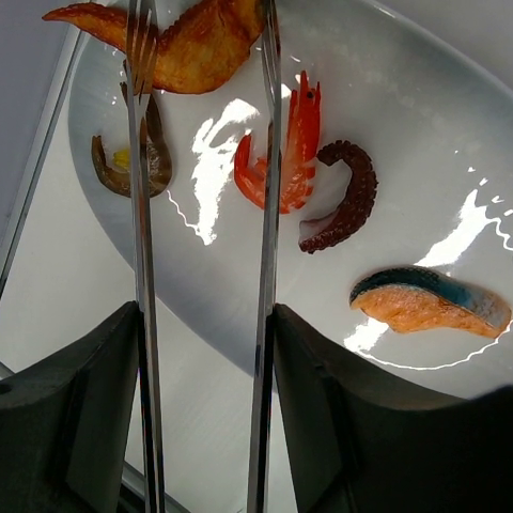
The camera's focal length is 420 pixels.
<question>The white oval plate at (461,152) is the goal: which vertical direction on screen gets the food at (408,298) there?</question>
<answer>up</answer>
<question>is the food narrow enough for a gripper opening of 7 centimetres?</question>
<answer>yes</answer>
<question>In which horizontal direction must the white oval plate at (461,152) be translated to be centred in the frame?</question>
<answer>left</answer>
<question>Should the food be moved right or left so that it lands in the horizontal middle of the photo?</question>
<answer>left</answer>
